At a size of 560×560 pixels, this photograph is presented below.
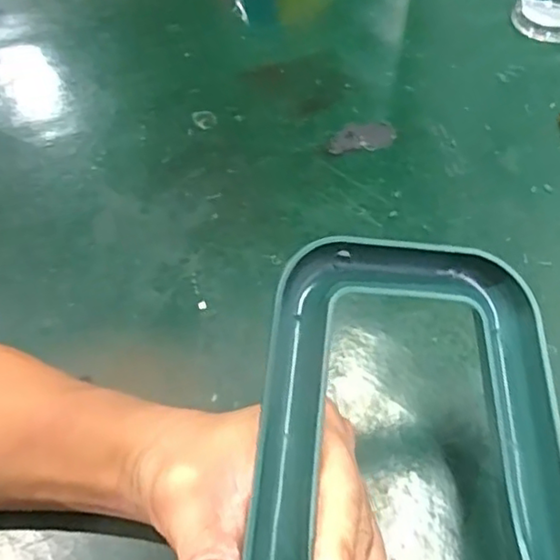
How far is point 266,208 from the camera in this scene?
0.432 metres

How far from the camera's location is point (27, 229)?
448 millimetres

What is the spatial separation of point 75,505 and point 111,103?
0.340 m

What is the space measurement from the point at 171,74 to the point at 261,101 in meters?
0.091

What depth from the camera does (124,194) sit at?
18.01 inches

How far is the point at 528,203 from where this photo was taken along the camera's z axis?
413 millimetres

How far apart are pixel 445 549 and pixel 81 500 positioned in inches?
6.62

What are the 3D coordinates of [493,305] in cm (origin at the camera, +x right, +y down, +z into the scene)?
(9.5, 1.1, 27.4)

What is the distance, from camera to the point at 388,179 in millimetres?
437

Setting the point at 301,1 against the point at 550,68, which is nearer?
the point at 550,68

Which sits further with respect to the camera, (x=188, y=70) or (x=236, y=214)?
(x=188, y=70)

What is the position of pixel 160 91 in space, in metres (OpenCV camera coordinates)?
(-0.103, -0.163, 0.522)

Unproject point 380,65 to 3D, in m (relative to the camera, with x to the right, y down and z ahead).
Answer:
(0.088, -0.189, 0.518)

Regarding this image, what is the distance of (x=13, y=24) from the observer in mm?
604

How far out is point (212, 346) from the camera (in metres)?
0.381

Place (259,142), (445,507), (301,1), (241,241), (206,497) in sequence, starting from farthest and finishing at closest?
(301,1)
(259,142)
(241,241)
(445,507)
(206,497)

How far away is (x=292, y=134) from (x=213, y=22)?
187 mm

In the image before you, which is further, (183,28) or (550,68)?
(183,28)

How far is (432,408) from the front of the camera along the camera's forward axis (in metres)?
0.346

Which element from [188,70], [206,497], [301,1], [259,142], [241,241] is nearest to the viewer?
[206,497]

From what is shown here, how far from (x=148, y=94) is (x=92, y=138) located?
0.206 feet

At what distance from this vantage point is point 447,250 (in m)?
0.265

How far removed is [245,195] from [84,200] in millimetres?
120
